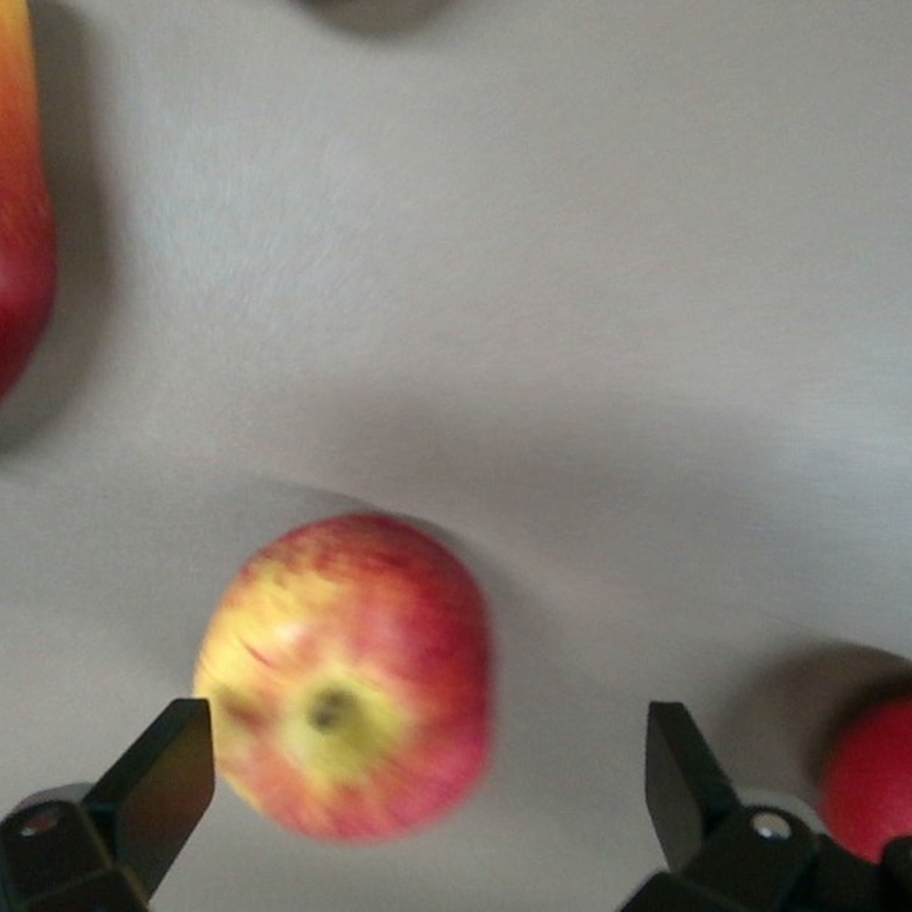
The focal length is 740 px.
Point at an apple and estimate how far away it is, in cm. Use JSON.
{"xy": [346, 677], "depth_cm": 15.0}
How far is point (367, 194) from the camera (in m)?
0.200
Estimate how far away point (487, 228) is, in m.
0.203
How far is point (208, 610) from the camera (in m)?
0.216
